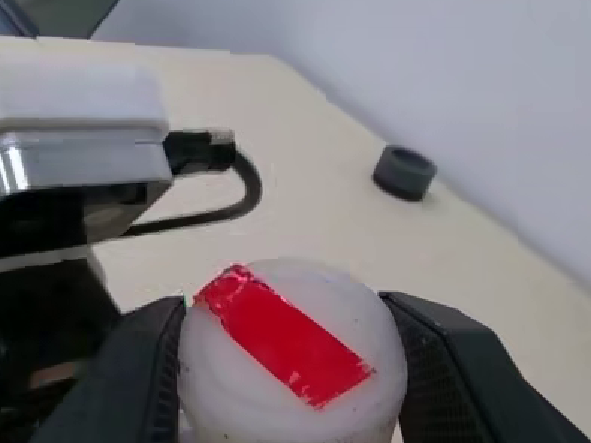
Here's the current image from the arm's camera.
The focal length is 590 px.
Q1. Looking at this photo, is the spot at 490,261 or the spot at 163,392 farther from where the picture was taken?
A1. The spot at 490,261, by depth.

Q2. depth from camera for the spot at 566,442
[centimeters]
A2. Estimated at 6.7 centimeters.

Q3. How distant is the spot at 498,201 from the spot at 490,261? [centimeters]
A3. Straight line: 13.3 centimeters.

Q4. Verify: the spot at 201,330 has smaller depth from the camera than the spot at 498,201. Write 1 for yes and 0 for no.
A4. 1

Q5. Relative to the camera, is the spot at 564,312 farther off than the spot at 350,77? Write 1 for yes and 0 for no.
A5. 0

